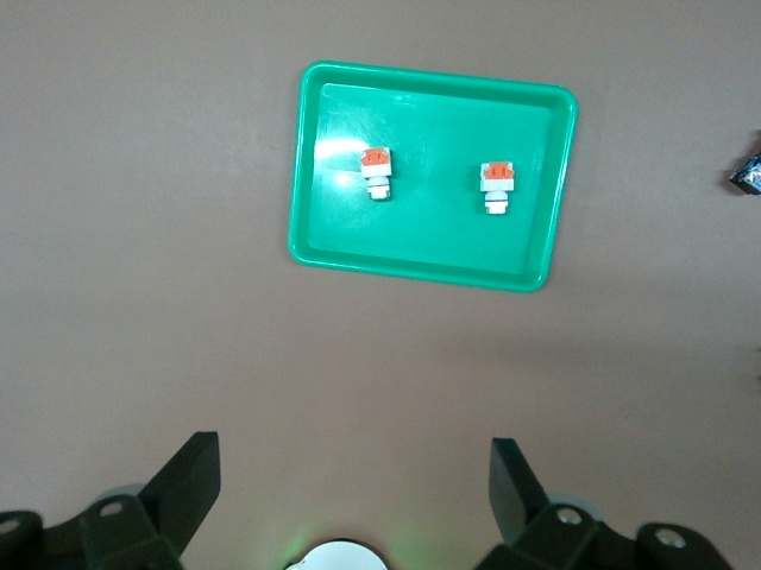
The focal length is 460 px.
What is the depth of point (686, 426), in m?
0.641
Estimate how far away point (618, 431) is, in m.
0.649
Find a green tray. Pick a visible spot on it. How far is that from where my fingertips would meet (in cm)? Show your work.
Where the fingertips would meet: pixel (355, 464), depth ≈ 16.4 cm
Green tray: pixel (442, 124), depth ≈ 58.5 cm
Forward = object depth - fingertip depth = 58.5 - 16.4 = 42.1 cm
Right of the fingertips ≈ 8.5 cm
Down from the fingertips ≈ -27.4 cm
Straight-line distance = √(forward² + right² + down²) = √(42.1² + 8.5² + (-27.4)²) = 50.9 cm
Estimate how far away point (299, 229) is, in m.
0.608
